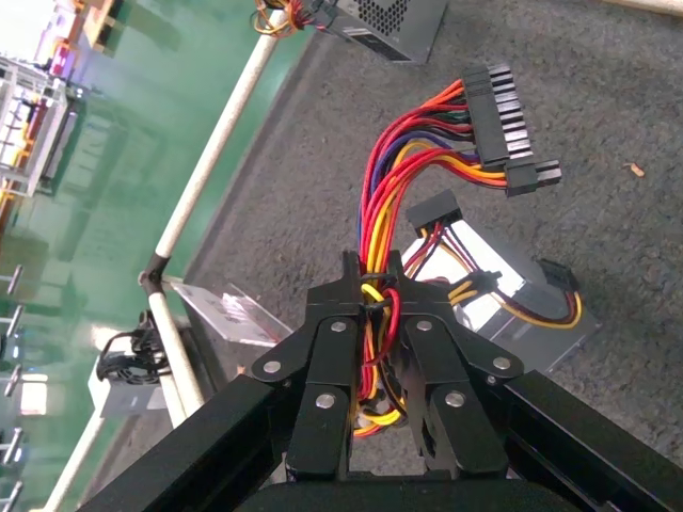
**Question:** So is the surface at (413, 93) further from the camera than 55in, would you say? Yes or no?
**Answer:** No

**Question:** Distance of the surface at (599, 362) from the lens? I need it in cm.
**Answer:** 37.2cm

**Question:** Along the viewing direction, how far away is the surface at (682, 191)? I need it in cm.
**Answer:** 35.7cm

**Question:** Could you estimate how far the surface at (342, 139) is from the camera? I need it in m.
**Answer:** 0.675m

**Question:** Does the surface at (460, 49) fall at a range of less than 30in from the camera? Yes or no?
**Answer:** Yes

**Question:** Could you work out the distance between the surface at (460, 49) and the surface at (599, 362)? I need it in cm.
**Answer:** 38.3cm

